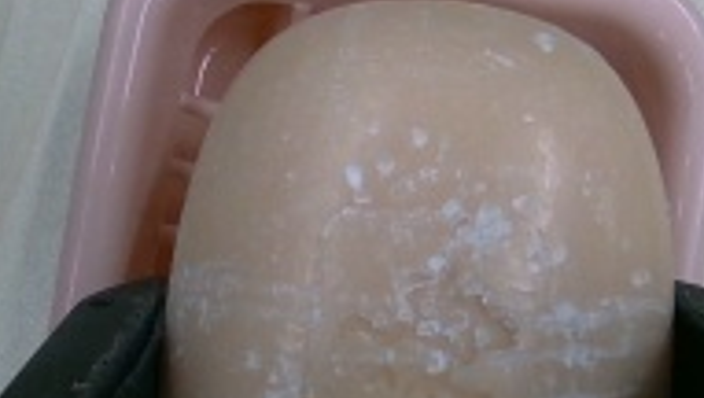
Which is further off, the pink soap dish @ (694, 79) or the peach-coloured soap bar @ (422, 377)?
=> The pink soap dish
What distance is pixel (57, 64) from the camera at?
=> 14.2 cm
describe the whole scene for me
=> A smooth, rounded peach-beige block that looks like a bar of soap fills most of the view, with whitish flecks and smears on its surface. Behind it is a glossy pink dish with rounded corners and small ridges inside, resting on a pale surface. Dark gripper fingers show at the lower left and right edges, on either side of the block.
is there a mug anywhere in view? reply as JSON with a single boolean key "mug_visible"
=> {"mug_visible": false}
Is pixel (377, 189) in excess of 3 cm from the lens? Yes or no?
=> Yes
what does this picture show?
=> A close-up of a beige, soap-like bar with white specks between two dark gripper fingers, with a pink dish behind it.
